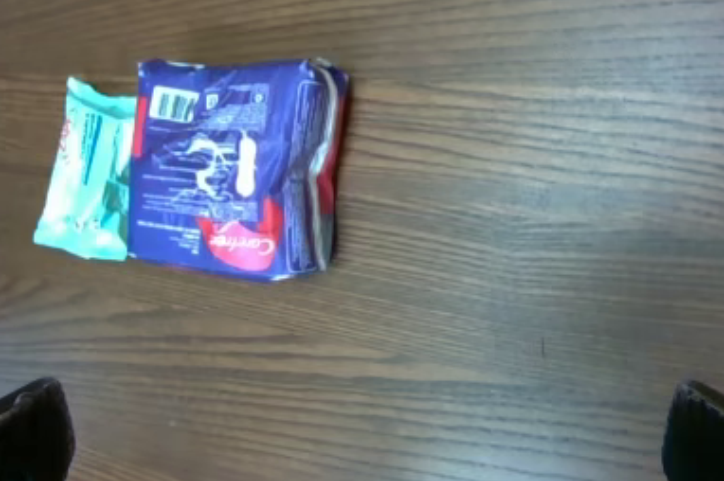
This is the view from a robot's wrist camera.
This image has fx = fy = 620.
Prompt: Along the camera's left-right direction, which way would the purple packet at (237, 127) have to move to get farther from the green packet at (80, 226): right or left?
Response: right

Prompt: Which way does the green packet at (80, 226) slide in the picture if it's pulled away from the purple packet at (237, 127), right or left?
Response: left

